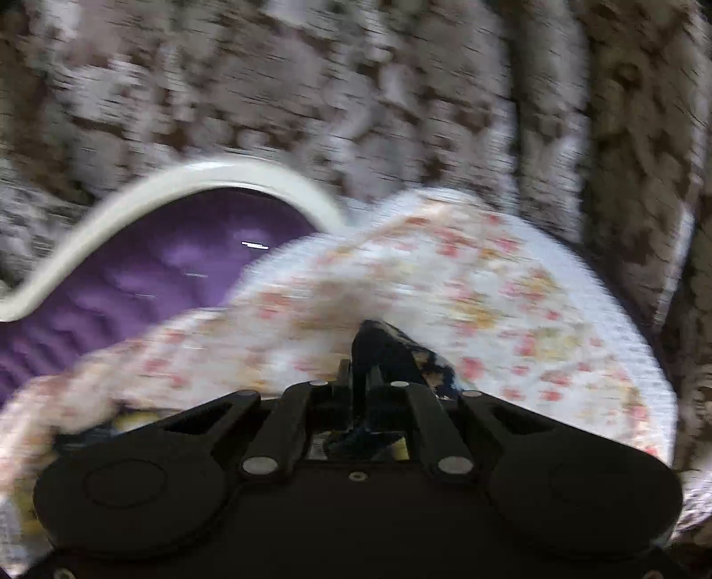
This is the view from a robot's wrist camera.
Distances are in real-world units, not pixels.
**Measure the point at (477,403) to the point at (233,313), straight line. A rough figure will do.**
~39 cm

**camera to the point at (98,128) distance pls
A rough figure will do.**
~29 cm

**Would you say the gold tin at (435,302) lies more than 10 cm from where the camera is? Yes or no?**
I don't see any gold tin in this image.

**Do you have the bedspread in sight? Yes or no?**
yes

